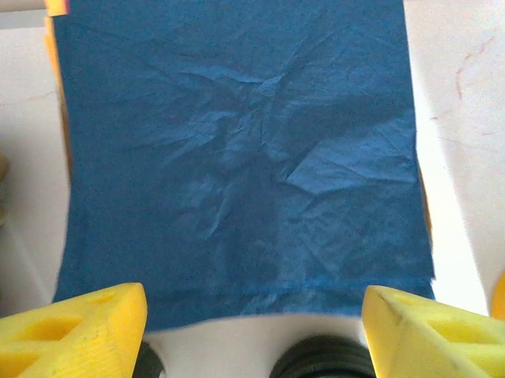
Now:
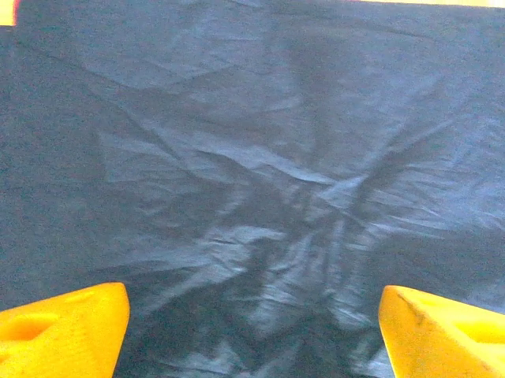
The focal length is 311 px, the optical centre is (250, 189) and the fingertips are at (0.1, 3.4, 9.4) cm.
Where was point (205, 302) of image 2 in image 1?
[195, 156]
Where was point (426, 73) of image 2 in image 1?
[315, 4]
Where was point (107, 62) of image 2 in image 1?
[124, 28]
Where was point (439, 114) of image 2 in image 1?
[324, 29]
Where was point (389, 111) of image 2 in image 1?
[295, 32]
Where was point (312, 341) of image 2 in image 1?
[255, 170]
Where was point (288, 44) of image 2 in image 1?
out of view
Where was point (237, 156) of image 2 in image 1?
[205, 73]
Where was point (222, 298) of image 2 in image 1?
[204, 153]
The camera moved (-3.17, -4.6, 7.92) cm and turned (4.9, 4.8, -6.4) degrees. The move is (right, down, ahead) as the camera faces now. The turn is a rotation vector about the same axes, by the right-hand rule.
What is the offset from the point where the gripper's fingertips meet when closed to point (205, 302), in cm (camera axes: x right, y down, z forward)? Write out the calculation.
Same point in image 1: (195, 156)
Lens distortion: small
Without the rotation = (195, 156) rotated by (-4.9, -4.8, 6.4) degrees = (171, 175)
Shift in y = 175 - 302 = -127 px
Pixels from centre = 175 - 189 = -14 px
Depth = (focal length * move down - pixels from centre * move ahead) / shift = (311 * (-4.6) - (-14) * 7.92) / (-127) = (-1430.6 - (-110.88)) / (-127) = -1319.72 / (-127) = 10.4 cm
Right of the camera = (x - centre x) * depth / focal length = (205 - 250) * 10.4 / 311 = -1.5 cm
Down from the camera = (y - centre y) * depth / focal length = (302 - 189) * 10.4 / 311 = 3.8 cm
From the fingertips = (right, down, depth) - fingertips = (-1.5, 3.8, 10.4) - (0.1, 3.4, 9.4) = (-1.6, 0.4, 1.0) cm
If I closed now, would that point be between the fingertips? maybe
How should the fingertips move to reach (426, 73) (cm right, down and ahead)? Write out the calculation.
Same point in image 1: (315, 4)
Lens distortion: small
Without the rotation = (315, 4) rotated by (-4.9, -4.8, 6.4) degrees = (304, 47)
Shift in x = 304 - 426 = -122 px
Pixels from centre = 304 - 250 = 54 px
Depth = (focal length * move right - pixels from centre * move ahead) / shift = (311 * (-3.17) - 54 * 7.92) / (-122) = (-985.87 - 427.68) / (-122) = -1413.55 / (-122) = 11.6 cm
Right of the camera = (x - centre x) * depth / focal length = (426 - 250) * 11.6 / 311 = 6.6 cm
Down from the camera = (y - centre y) * depth / focal length = (73 - 189) * 11.6 / 311 = -4.3 cm
From the fingertips = (right, down, depth) - fingertips = (6.6, -4.3, 11.6) - (0.1, 3.4, 9.4) = (6.5, -7.7, 2.2) cm
If I closed now, would that point be between the fingertips? no
